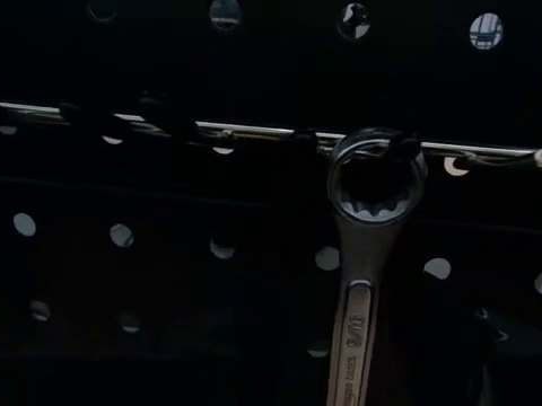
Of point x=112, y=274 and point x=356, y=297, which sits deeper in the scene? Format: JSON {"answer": "point x=112, y=274"}
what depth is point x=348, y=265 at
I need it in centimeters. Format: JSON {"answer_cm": 8.2}
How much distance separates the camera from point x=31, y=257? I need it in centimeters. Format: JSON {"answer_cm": 11.5}
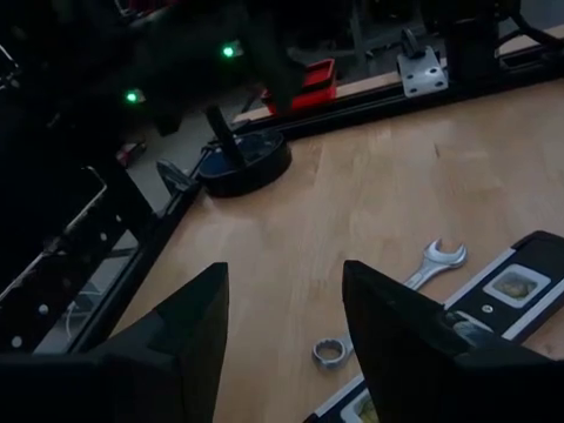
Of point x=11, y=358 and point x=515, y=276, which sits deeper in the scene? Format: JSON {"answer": "point x=515, y=276"}
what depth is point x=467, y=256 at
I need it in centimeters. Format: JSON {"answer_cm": 29.2}
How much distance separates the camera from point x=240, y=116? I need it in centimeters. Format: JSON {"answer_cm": 70.7}
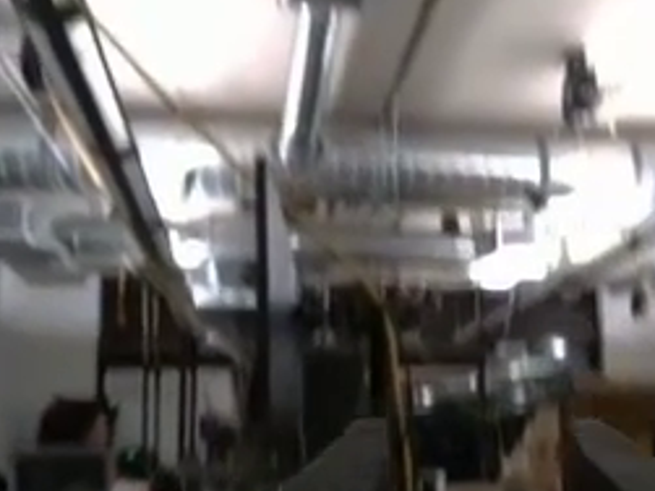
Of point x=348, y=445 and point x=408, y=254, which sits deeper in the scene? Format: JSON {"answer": "point x=408, y=254"}
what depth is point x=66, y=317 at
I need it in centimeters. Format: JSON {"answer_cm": 509.5}
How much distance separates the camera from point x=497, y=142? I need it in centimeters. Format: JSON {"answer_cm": 429.6}
